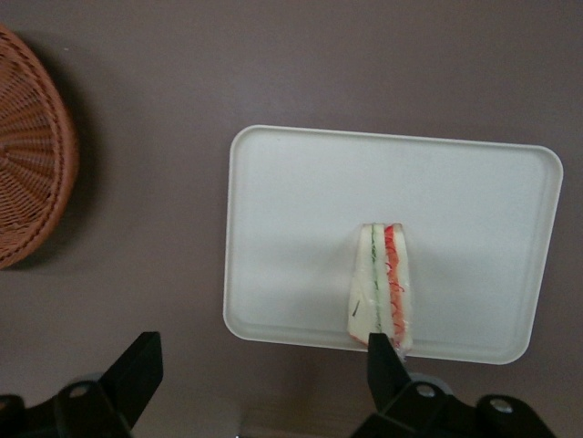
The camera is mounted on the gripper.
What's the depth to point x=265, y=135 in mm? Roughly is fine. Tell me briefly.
415 millimeters or so.
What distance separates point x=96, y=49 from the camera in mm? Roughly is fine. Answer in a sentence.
It's 414 millimeters away.
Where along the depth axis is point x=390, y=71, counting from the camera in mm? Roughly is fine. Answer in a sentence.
Point x=390, y=71 sits about 398 millimeters away.
